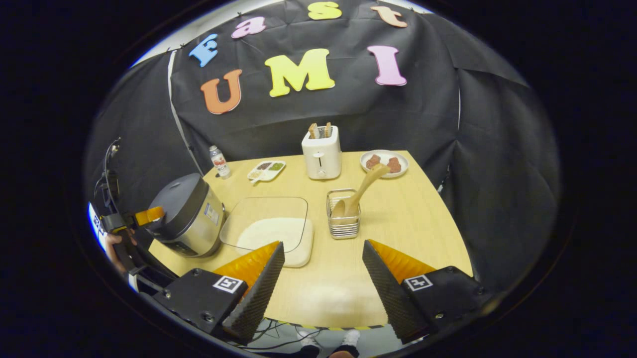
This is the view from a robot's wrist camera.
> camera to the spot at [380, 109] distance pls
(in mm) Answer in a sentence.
The camera is separated from the spot at [380, 109] by 700 mm.
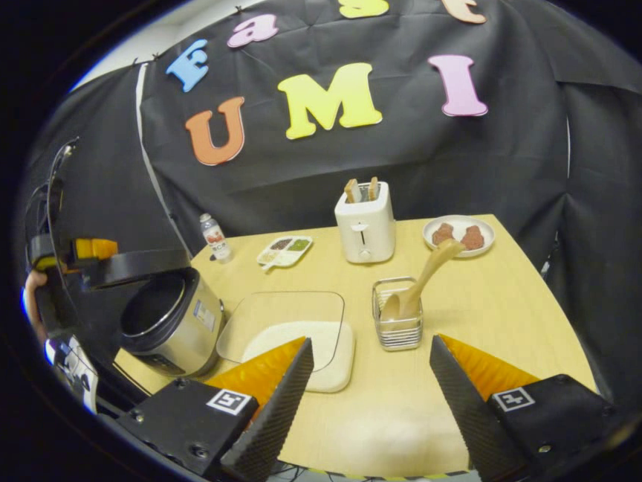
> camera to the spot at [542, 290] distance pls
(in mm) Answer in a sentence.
The camera is separated from the spot at [542, 290] by 313 mm.
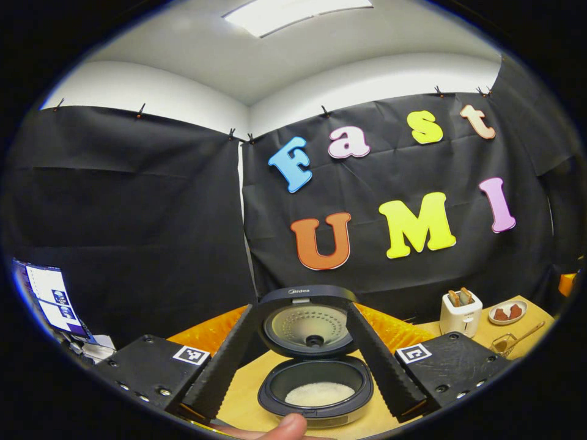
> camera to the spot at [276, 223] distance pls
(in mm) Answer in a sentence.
The camera is separated from the spot at [276, 223] by 1072 mm.
